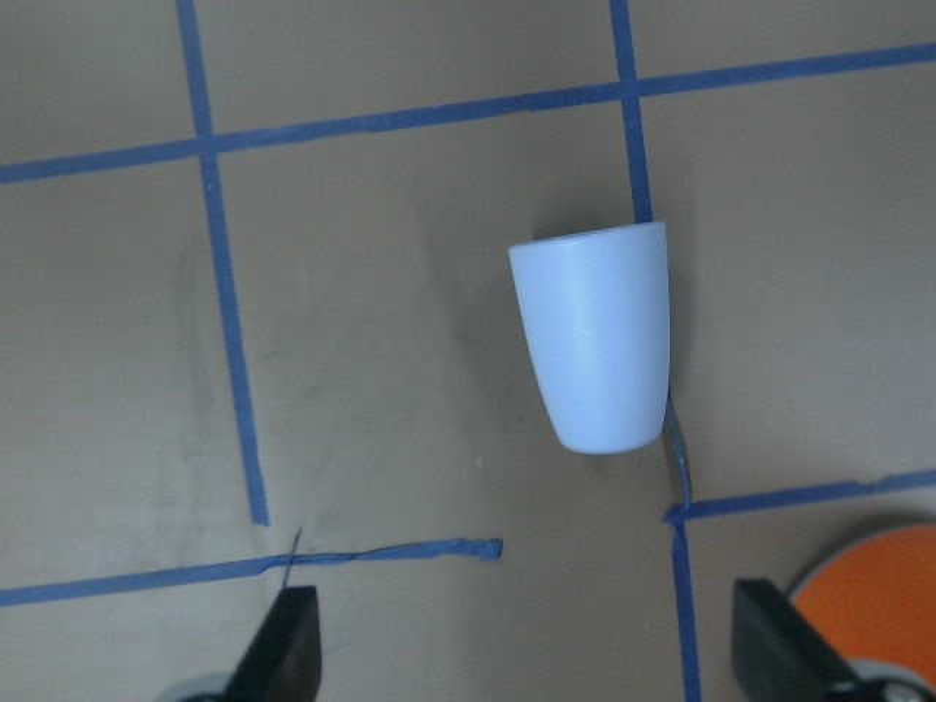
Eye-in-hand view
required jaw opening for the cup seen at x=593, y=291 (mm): 67
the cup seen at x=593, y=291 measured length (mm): 108
